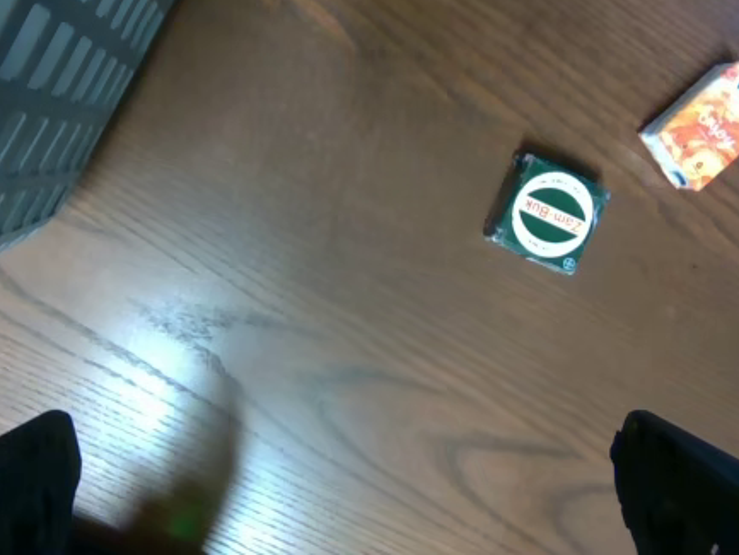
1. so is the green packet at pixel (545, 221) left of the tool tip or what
no
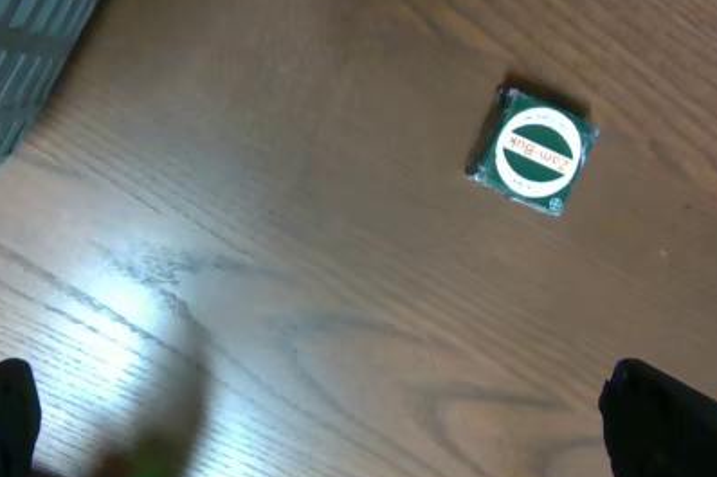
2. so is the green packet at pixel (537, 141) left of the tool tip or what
no
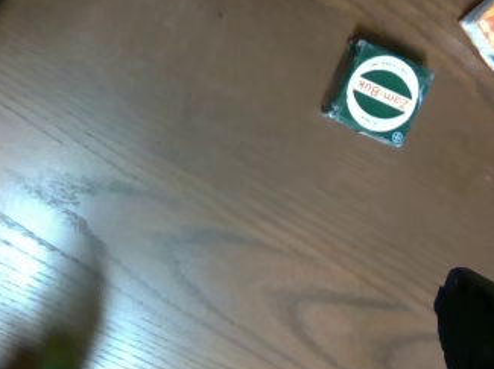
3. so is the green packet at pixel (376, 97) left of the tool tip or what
no
